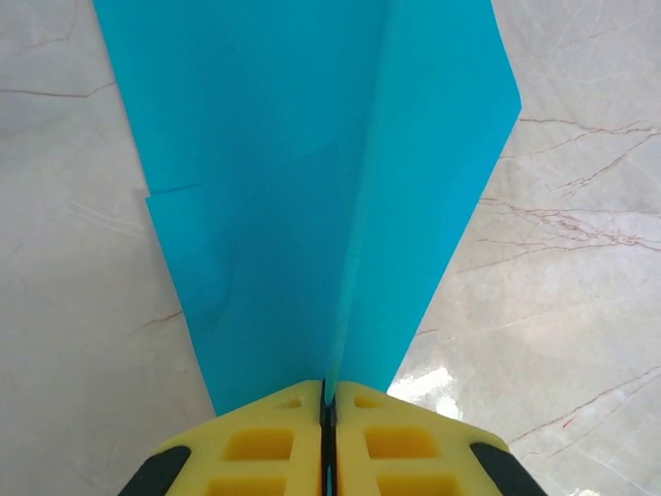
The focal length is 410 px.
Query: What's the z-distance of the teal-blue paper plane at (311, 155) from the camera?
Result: Roughly 9.6 cm
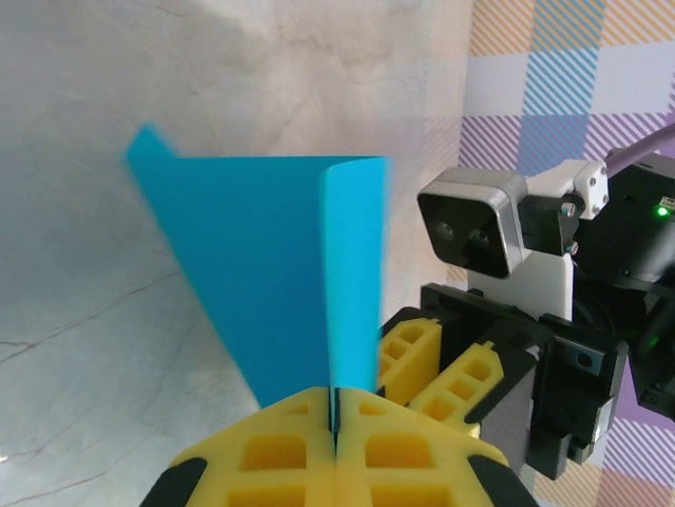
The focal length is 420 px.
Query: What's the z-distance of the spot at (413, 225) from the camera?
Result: Roughly 42.1 cm
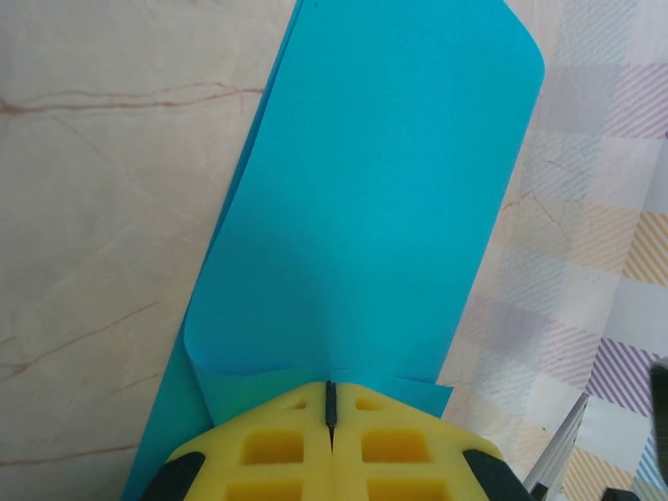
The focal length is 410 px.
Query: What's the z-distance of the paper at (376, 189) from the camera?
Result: Roughly 8.6 cm
